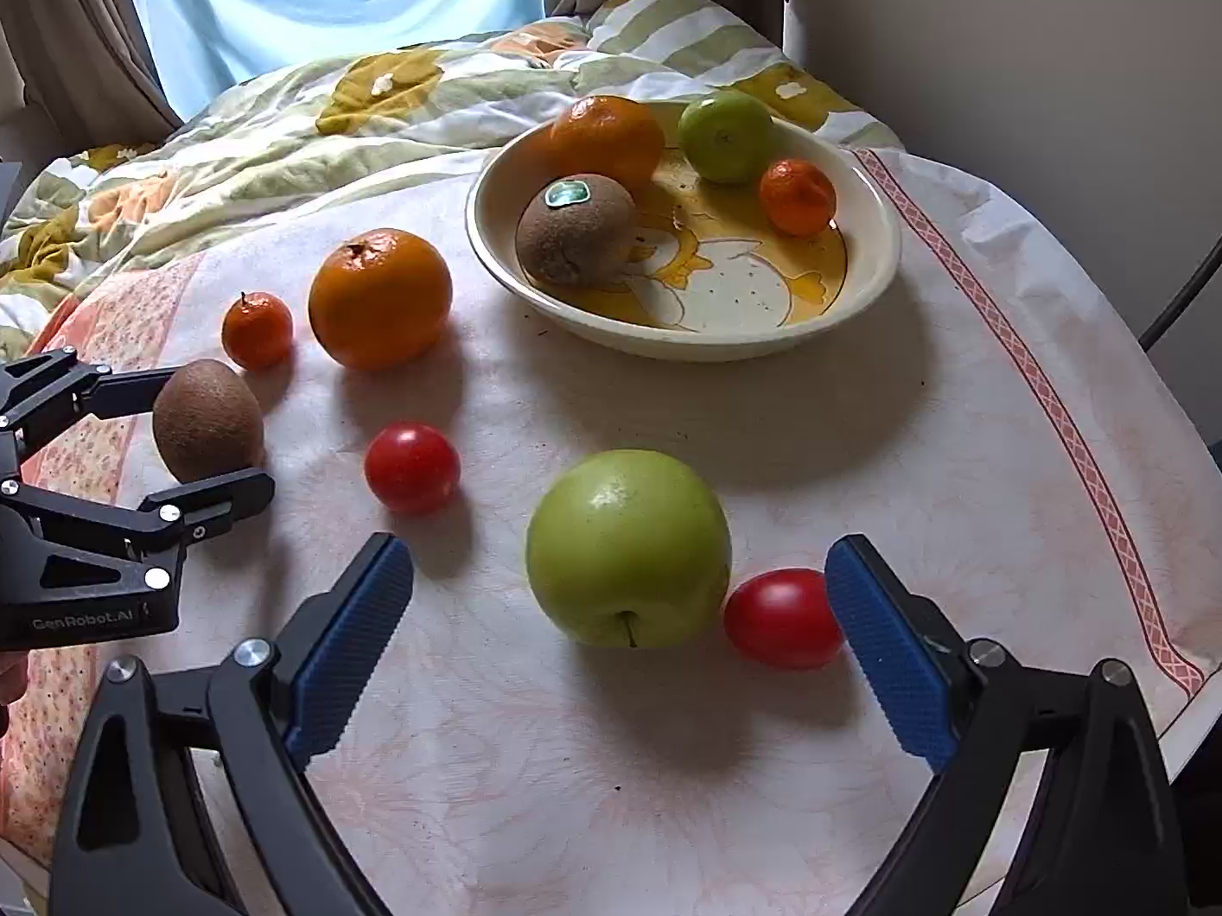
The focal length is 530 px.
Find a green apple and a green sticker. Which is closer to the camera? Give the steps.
Green apple: at (628, 548), depth ≈ 11.7 cm
Green sticker: at (569, 193), depth ≈ 20.3 cm
Comparison: 11.7 < 20.3
Closer: green apple
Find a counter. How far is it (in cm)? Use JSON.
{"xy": [1004, 427], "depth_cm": 18.6}
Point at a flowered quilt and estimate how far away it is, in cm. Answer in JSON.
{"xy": [313, 124], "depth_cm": 73.5}
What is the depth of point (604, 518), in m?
0.12
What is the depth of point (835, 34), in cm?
92.2
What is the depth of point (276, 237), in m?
0.28
